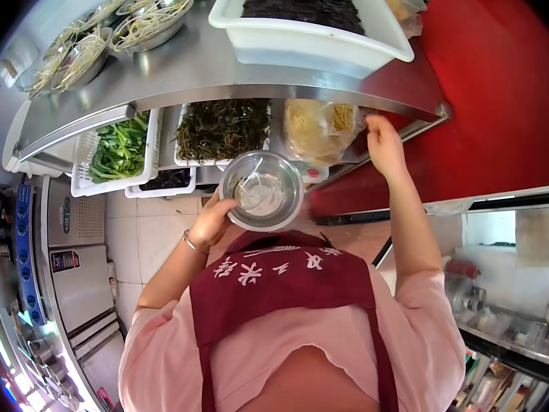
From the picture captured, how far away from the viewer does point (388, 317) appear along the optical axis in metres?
0.191

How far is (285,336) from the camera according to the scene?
0.184m

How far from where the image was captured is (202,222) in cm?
34.9

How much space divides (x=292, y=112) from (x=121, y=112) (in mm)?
417

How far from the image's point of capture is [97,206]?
1089mm

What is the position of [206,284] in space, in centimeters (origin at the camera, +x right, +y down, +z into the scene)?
(-8.8, 10.0, 24.8)

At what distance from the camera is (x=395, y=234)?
353 mm

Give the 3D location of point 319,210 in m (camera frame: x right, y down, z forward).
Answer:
(0.327, 0.029, 1.512)

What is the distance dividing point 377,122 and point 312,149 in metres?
0.210

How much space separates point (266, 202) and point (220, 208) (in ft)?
0.392

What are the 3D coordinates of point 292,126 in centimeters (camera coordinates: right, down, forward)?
(4.5, -20.8, 52.3)

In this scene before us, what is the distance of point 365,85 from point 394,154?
5.21 inches

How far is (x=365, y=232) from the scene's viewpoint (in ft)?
4.928

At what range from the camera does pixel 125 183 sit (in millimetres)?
450

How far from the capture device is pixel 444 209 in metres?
0.507

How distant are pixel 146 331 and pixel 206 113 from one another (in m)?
0.456

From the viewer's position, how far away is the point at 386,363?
0.141 m

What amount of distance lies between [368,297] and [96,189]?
66.5 cm
